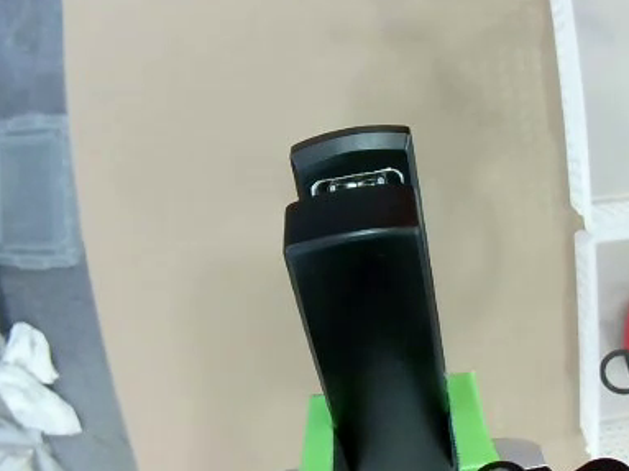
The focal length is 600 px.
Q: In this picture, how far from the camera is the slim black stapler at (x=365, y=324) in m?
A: 0.12
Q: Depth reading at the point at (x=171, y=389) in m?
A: 0.55
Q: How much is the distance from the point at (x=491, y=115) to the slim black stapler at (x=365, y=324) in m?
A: 0.39
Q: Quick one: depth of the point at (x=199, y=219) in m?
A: 0.51
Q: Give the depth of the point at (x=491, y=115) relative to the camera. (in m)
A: 0.47
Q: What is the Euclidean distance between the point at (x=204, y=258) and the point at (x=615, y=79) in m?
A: 0.39
